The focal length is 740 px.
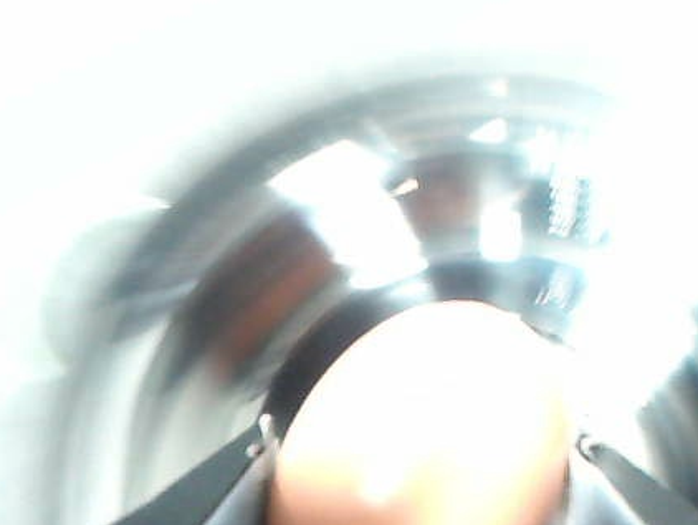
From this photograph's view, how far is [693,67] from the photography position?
1.173 feet

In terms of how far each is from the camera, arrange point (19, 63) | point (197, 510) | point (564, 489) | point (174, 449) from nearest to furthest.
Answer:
point (197, 510)
point (564, 489)
point (174, 449)
point (19, 63)

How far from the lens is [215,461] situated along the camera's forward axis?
11.3 cm

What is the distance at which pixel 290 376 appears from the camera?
0.272m

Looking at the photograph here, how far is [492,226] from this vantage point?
0.904ft

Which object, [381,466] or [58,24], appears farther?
[58,24]

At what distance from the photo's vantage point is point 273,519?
11.8 centimetres

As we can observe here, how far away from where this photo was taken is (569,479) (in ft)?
0.411

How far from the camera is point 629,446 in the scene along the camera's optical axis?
10.53 inches

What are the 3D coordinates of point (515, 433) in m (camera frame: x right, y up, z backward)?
(0.026, -0.026, -0.112)

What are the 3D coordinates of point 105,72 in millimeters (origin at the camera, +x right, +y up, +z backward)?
(-133, 104, -432)

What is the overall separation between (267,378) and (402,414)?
6.45 inches

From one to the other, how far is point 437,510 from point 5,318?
13.27 inches

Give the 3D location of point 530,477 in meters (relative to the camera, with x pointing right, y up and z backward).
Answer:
(0.028, -0.033, -0.111)

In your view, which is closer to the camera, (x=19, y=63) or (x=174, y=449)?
(x=174, y=449)

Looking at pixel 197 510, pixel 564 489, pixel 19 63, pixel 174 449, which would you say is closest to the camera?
pixel 197 510

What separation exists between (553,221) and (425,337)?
16.4cm

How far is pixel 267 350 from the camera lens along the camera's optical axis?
27.4 centimetres

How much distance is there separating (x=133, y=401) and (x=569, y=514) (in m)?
0.172

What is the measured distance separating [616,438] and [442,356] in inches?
7.00

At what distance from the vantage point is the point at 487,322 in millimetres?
130

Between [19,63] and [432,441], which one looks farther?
[19,63]

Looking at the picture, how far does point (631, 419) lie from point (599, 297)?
4.7cm
